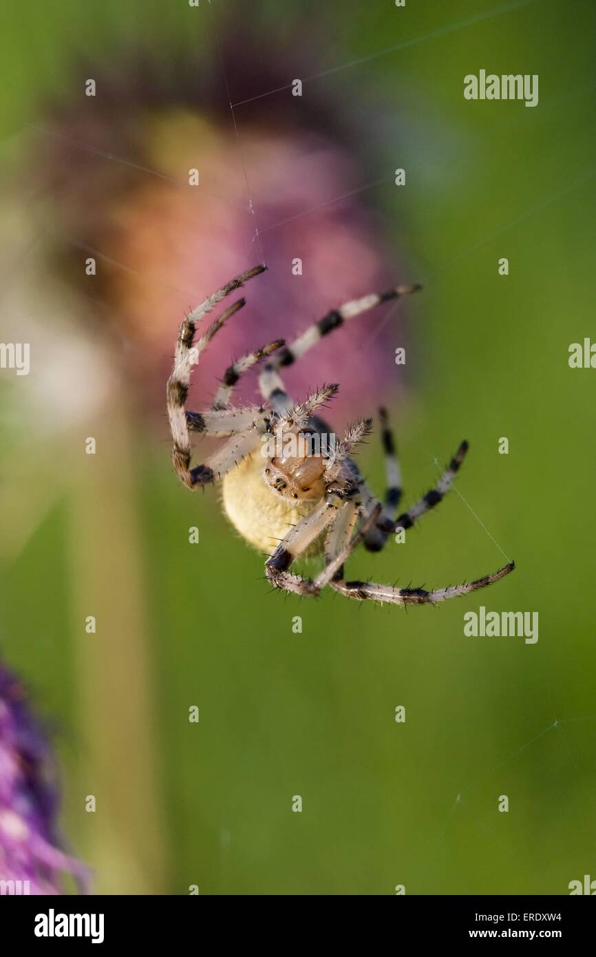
### Need depth of the spider at (299,463) from the camera. In millimeters, please. Use a full sentence.
The spider at (299,463) has a depth from the camera of 86 millimeters.

### Say the depth of point (71,284). In millimeters, please. Use a full sentence.
Point (71,284) sits 91 millimeters from the camera.

### Is the purple flower head at (225,215) at less than 60 millimeters from the camera?
No.

### Does point (205,220) lie beyond 50 millimeters of the camera?
Yes.

### What distance is point (99,356) from the camera at? In millimeters, please. Use a full sentence.
The estimated depth of point (99,356) from the camera is 99 millimeters.

### i need the depth for point (126,776)
In millimeters, please. Use a full sentence.
The range from the camera to point (126,776) is 104 millimeters.

### Could you tell me how far apart the purple flower head at (225,215) and the spider at (299,463) really are? In millimeters, please. Use a full sentence.
The segment joining the purple flower head at (225,215) and the spider at (299,463) has a length of 20 millimeters.

